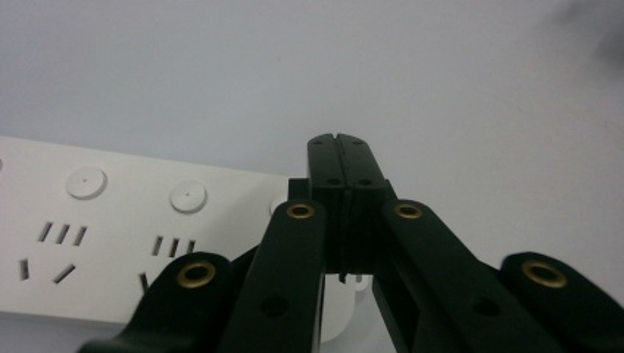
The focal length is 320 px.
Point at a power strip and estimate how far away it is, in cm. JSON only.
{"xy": [109, 212], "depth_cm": 12.7}
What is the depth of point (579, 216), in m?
0.20
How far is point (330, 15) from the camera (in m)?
0.26
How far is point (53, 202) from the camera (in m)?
0.13
